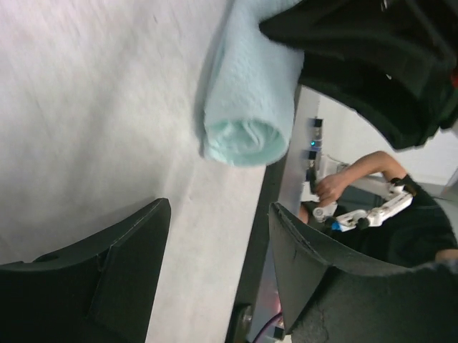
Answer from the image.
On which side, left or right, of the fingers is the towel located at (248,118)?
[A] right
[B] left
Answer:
[A] right
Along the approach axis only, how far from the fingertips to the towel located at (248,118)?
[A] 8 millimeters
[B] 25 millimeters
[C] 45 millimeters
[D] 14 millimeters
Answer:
[C] 45 millimeters
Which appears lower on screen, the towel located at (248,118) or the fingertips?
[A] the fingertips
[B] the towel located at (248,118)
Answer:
[A] the fingertips
